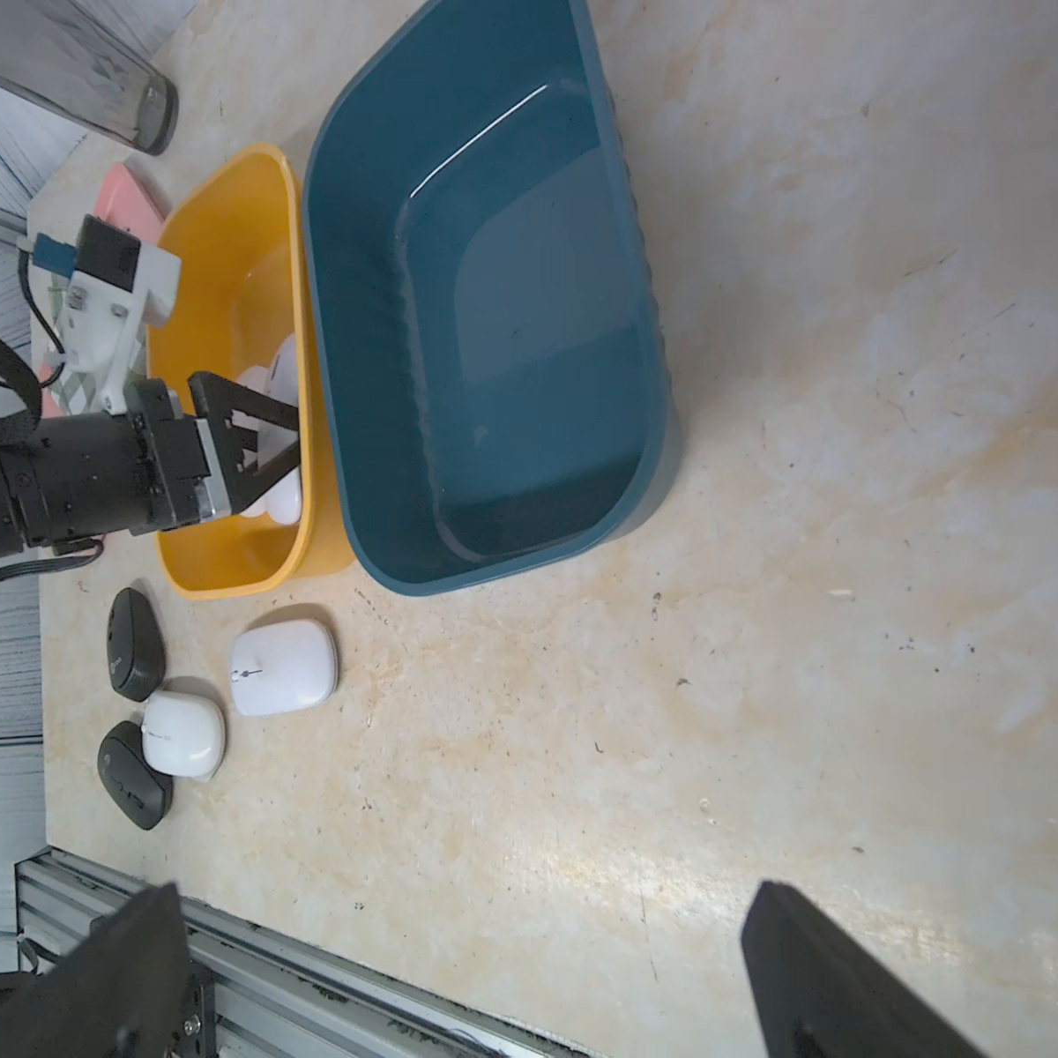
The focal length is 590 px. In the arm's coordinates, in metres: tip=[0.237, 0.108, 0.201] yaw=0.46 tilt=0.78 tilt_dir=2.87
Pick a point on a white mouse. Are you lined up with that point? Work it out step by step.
White mouse: pixel (184, 718)
Where the gripper would land if lowered vertically: (741, 699)
Gap right in the picture ≈ -0.394 m
Gap up in the picture ≈ -0.058 m
Picture right, in the arm's axes = (cos(yaw), sin(yaw)) = (cos(0.46), sin(0.46)) = (0.896, 0.444)
Picture up, in the arm's axes = (-sin(yaw), cos(yaw)) = (-0.444, 0.896)
Move = gap right × picture right + gap up × picture up = -0.394 × (0.896, 0.444) + (-0.058) × (-0.444, 0.896) = (-0.327, -0.227) m
New position = tip + move = (0.237, 0.108) + (-0.327, -0.227) = (-0.090, -0.119) m
Length of the move = √((-0.327)² + (-0.227)²) = 0.398 m
Lined up (within 0.02 m)? 0.398 ≥ 0.02, so no
